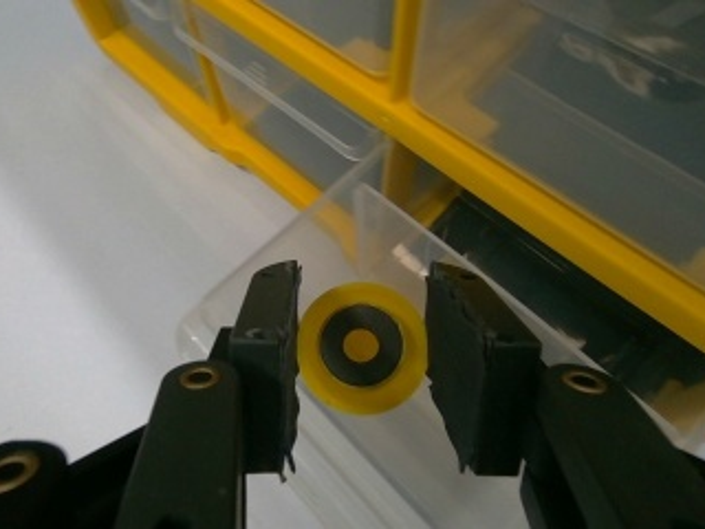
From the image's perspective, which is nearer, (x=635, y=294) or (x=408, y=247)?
(x=635, y=294)

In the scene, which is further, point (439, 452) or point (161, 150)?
point (161, 150)

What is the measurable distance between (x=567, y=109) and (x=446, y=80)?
33mm

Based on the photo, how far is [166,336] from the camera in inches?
9.41

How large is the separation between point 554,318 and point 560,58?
15.2 centimetres

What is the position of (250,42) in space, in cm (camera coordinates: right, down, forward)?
(-3.9, -8.3, 17.7)

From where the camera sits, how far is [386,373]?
92 mm

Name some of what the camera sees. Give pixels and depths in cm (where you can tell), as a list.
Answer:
- open drawer [311,265]
- yellow disc [360,344]: 9.2 cm

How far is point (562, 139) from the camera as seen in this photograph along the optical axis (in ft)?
0.392

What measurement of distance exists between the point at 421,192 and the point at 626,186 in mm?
119

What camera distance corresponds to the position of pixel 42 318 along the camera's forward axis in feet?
0.797

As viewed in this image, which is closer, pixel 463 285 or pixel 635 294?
pixel 463 285

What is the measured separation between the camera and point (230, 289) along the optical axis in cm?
13.8

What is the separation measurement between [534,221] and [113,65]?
0.319m

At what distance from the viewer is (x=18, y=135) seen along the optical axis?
30.0 centimetres

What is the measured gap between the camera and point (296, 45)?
0.163 metres

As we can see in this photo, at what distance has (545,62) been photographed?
0.357 feet

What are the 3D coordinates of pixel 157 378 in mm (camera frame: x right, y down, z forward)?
(-97, 56, 230)
